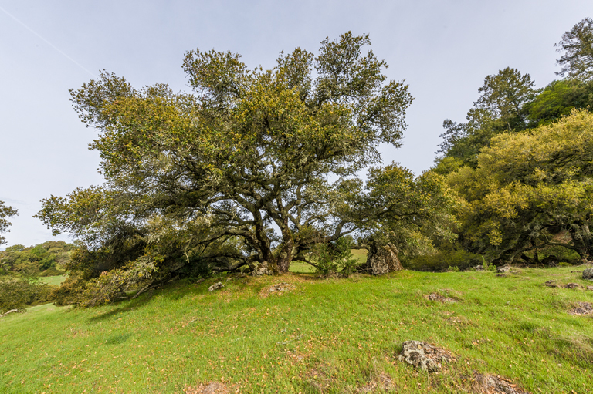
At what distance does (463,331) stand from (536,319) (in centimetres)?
235

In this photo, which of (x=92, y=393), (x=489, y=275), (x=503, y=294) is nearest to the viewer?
(x=92, y=393)

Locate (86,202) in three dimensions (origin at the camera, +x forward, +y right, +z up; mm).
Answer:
(11430, -11401, -294)

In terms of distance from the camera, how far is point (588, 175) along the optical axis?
20.5 meters

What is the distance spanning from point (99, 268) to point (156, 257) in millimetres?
9712

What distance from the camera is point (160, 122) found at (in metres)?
10.8

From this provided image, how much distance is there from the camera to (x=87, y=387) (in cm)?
644

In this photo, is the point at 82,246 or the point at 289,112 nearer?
the point at 289,112

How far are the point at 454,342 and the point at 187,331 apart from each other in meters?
10.5

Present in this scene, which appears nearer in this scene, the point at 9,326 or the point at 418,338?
the point at 418,338

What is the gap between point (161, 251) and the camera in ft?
47.5

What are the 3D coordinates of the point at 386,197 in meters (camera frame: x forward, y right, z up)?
(14.92, 6.39, 0.00)

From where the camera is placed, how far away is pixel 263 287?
13.7 meters

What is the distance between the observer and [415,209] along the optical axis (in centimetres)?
1480

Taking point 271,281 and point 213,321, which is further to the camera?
point 271,281

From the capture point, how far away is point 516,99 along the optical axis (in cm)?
4359

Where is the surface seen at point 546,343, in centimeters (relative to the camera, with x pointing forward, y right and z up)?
(566, 673, -395)

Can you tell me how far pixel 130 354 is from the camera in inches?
328

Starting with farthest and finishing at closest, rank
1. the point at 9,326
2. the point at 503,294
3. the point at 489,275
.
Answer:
the point at 9,326 → the point at 489,275 → the point at 503,294

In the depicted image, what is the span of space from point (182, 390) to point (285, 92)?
41.8 feet

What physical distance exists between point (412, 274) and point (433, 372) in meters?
11.5

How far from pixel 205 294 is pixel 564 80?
206 feet

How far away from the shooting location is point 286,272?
1744 cm
